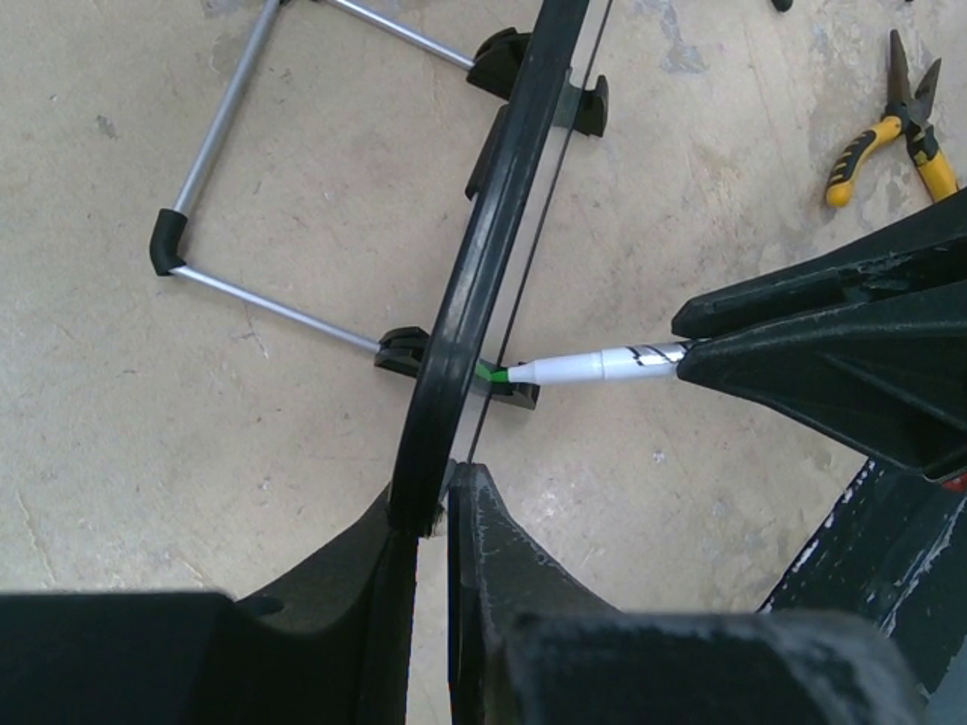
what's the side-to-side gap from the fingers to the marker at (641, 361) Right by 5.6 cm
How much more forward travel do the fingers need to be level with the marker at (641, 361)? ~4.8 cm
